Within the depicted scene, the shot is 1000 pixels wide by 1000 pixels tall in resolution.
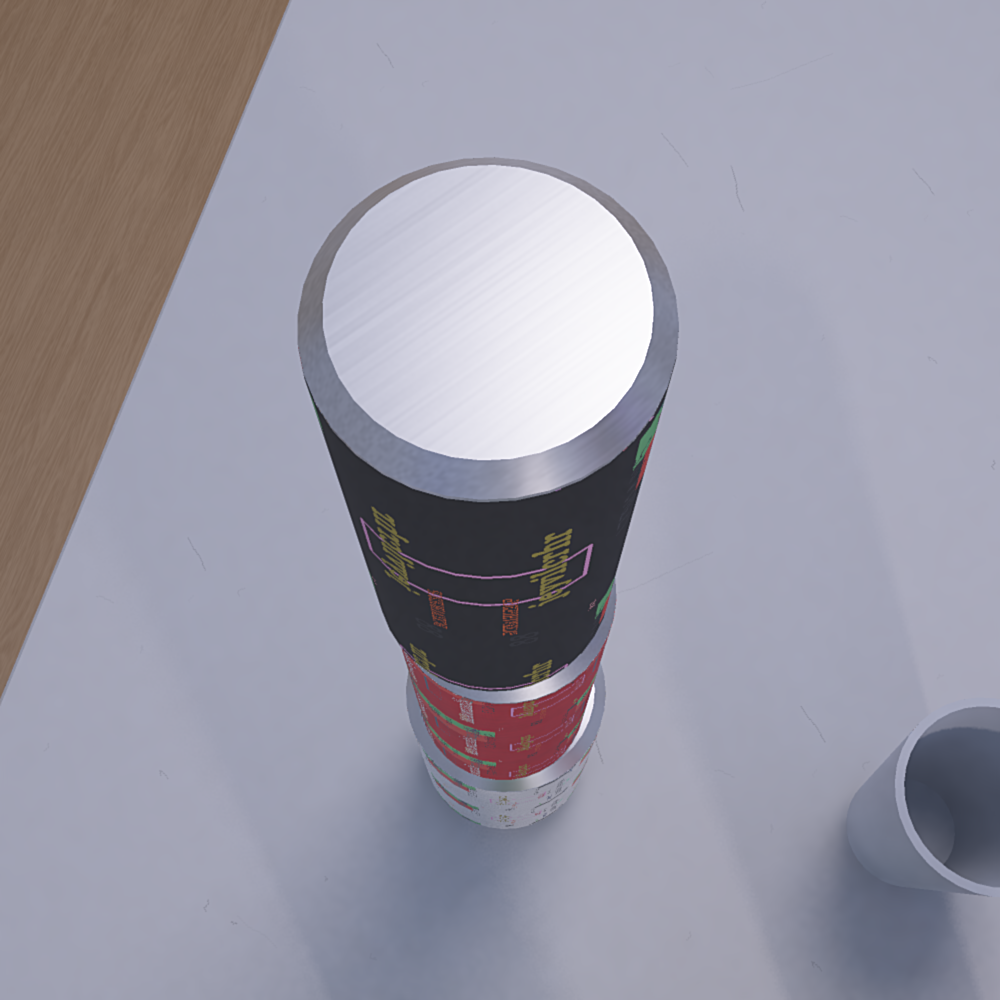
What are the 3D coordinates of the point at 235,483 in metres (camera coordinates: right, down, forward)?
(-0.117, -0.007, 0.588)

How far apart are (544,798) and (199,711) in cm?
16.8

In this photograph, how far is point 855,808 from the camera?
51.8 cm

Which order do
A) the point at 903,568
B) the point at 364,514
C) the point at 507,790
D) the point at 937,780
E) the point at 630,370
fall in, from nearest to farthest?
the point at 630,370
the point at 364,514
the point at 507,790
the point at 937,780
the point at 903,568

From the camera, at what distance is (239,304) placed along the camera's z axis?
618mm

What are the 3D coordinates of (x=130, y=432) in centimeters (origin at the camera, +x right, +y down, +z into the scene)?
(-16.6, -3.0, 59.7)

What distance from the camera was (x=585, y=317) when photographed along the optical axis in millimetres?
179

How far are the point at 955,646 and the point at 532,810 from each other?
204 millimetres

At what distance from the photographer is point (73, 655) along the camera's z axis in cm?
56.2

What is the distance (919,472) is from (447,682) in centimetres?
36.0

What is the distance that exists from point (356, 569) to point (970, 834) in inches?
10.71

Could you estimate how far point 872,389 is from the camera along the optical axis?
0.603 metres

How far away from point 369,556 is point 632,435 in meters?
0.075

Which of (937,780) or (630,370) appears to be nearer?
(630,370)

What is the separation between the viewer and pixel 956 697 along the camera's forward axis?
555 mm

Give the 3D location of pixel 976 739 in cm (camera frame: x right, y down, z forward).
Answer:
(17.2, 8.7, 47.9)

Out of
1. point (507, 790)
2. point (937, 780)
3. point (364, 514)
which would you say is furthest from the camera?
point (937, 780)

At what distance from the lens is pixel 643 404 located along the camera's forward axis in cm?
17.8

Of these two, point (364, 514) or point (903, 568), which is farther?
point (903, 568)

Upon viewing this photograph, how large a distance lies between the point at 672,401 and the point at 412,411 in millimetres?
437

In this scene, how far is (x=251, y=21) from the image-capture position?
62.92 inches

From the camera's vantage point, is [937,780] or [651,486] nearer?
[937,780]

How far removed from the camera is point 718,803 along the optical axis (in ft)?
1.773
